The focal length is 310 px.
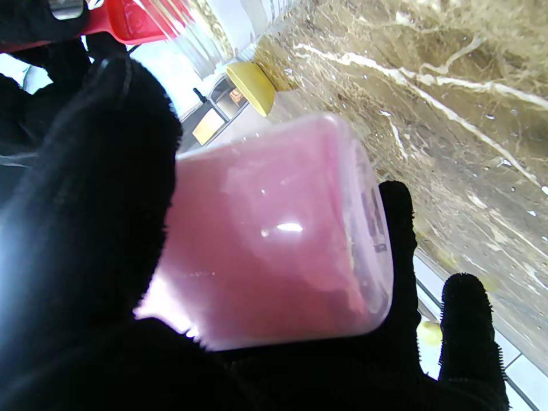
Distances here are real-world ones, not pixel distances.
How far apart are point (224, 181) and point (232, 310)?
0.037 metres

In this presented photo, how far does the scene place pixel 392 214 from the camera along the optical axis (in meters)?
0.118

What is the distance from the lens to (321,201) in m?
0.078

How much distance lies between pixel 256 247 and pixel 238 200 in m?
0.014

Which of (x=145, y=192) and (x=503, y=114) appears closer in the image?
(x=145, y=192)

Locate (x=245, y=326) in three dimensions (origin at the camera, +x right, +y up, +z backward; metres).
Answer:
(-0.008, -0.035, -0.090)

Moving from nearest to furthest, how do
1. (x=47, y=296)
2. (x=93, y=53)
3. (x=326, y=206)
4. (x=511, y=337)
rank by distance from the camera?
1. (x=47, y=296)
2. (x=326, y=206)
3. (x=93, y=53)
4. (x=511, y=337)

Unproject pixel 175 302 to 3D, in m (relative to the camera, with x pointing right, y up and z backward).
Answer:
(-0.029, -0.029, -0.093)

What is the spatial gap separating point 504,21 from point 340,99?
179 millimetres

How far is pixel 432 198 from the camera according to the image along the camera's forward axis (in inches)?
10.57

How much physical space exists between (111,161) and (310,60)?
24.8cm

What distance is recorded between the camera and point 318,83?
0.296 meters

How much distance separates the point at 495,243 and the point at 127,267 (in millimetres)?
261

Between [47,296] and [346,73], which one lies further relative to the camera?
[346,73]

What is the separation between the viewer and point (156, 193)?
2.70 inches

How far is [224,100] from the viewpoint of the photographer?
993 mm

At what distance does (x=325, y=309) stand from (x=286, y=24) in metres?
0.253

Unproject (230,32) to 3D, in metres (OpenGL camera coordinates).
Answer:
(-0.019, 0.079, -0.144)

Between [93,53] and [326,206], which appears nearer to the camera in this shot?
[326,206]

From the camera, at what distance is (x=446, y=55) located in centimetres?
13.7

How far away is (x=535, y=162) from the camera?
0.449 ft

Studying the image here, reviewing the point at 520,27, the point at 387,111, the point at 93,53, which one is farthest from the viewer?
the point at 387,111

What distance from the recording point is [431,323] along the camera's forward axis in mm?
565
